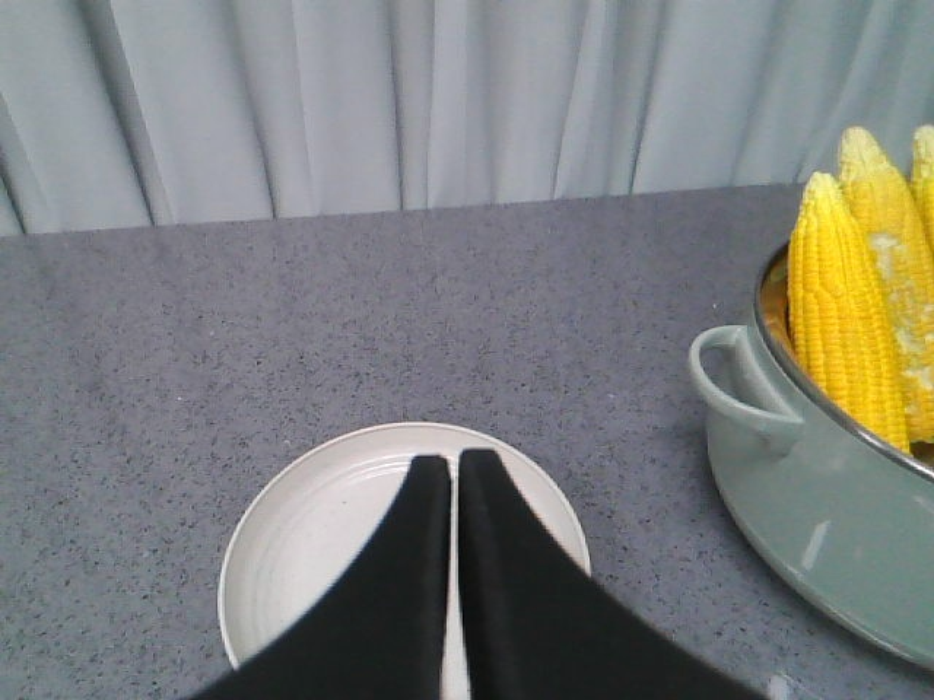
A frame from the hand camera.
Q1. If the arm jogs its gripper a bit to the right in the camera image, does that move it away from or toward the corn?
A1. toward

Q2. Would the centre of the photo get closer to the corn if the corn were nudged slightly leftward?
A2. yes

